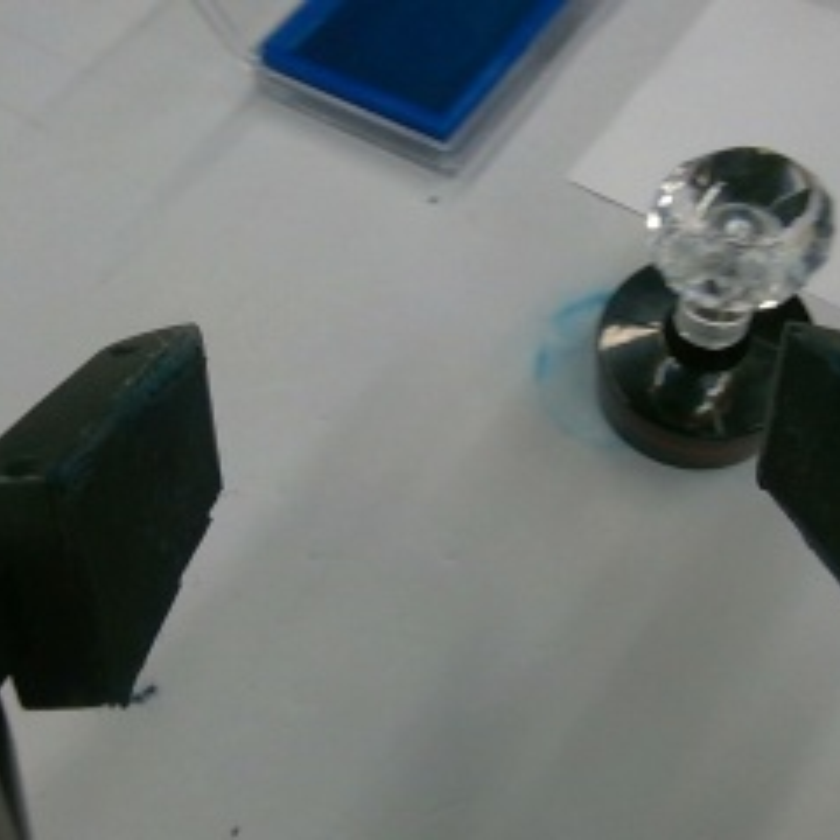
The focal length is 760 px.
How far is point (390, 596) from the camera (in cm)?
19.3
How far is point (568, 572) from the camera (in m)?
0.19
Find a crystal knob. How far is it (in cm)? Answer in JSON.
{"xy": [743, 204], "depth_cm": 14.4}
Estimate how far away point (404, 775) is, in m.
0.17
